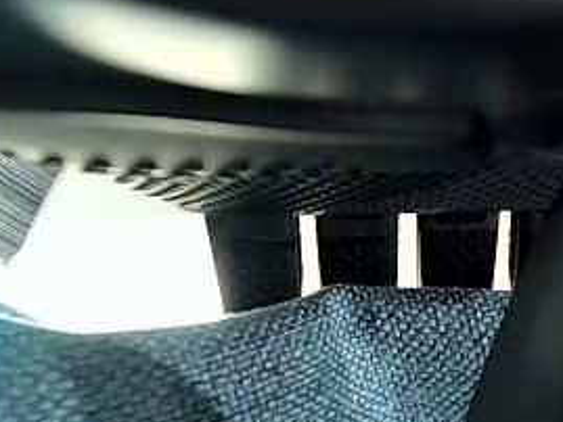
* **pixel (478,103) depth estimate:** 60 millimeters
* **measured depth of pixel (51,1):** 59 millimeters
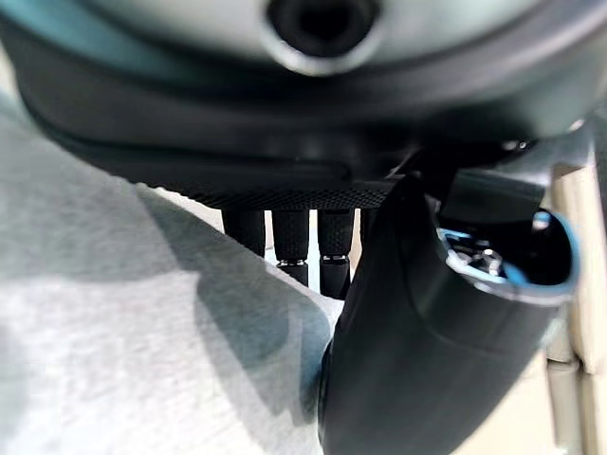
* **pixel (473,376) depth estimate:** 61 millimeters
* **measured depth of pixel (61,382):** 49 millimeters
